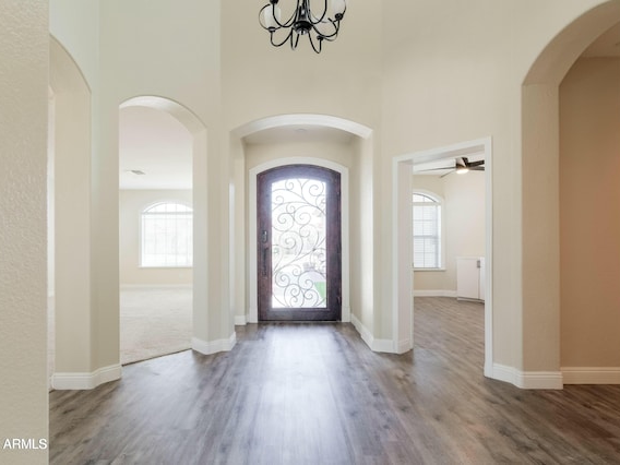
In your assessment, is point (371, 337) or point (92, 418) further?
point (371, 337)

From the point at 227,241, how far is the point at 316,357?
1.61 metres

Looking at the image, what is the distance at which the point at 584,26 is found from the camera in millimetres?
2584

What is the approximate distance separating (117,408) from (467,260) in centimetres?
692

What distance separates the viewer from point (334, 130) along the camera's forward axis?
5.36m

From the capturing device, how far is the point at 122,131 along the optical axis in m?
5.79

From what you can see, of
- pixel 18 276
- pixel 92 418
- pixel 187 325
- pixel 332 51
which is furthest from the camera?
pixel 187 325

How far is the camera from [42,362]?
2.89ft

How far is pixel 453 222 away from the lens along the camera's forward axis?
8568 mm

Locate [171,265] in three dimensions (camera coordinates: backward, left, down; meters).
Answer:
(-11.02, 3.93, 0.95)

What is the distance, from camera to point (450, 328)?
5455mm

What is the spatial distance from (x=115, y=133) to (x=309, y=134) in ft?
9.01

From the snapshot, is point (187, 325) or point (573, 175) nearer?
point (573, 175)

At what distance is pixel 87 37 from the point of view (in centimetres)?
334

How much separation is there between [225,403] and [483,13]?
400cm

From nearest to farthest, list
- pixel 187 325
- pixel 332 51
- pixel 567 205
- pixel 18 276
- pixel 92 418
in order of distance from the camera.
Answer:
pixel 18 276 < pixel 92 418 < pixel 567 205 < pixel 332 51 < pixel 187 325

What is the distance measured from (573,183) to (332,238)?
11.0ft

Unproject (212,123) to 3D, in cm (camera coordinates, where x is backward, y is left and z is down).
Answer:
(-425, 107, -120)

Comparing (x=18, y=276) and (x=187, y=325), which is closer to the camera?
(x=18, y=276)

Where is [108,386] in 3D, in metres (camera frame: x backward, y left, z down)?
(-3.31, 1.71, 1.32)

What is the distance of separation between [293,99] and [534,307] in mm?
3220

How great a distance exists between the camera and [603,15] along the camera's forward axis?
2.44 m

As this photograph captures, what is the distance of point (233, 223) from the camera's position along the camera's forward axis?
4.76m
